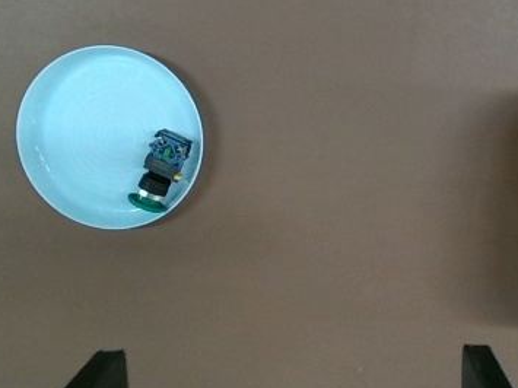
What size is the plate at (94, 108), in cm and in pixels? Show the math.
Actual size: about 18.4 cm
Opposite edges: (16, 137), (202, 137)
Size in the image = 202 - 16 = 186 px
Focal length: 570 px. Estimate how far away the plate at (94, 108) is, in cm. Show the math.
Depth = focal length * actual size / size in the image = 570 * 18.4 / 186 = 56.4 cm
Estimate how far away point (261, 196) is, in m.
0.589
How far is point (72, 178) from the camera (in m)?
0.582
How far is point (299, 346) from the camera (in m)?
0.613
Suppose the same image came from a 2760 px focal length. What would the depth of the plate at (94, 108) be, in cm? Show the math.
Depth = focal length * actual size / size in the image = 2760 * 18.4 / 186 = 273.0 cm
